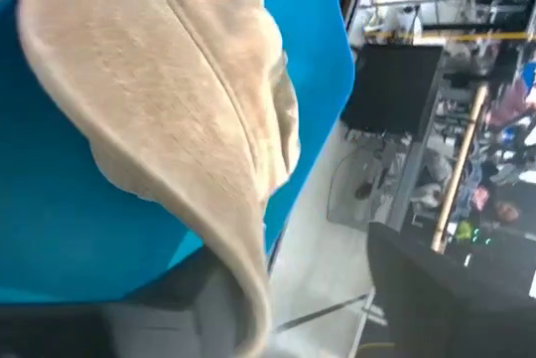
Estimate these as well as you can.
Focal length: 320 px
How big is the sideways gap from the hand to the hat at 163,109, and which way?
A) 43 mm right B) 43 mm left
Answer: B)
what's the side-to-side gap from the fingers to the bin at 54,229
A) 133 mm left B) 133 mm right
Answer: A)
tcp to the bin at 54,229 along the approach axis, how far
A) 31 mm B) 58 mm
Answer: B)
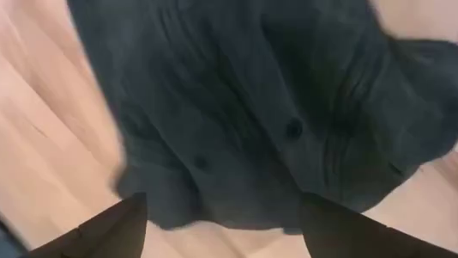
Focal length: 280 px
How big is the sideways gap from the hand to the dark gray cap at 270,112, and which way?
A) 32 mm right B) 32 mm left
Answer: A)
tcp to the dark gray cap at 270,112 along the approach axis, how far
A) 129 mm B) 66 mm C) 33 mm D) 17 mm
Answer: B)
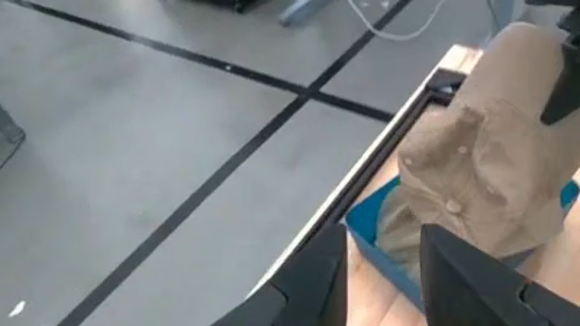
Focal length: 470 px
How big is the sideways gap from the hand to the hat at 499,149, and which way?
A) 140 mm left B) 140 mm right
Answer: B)
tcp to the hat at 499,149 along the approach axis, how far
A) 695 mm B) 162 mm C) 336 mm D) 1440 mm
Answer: C)
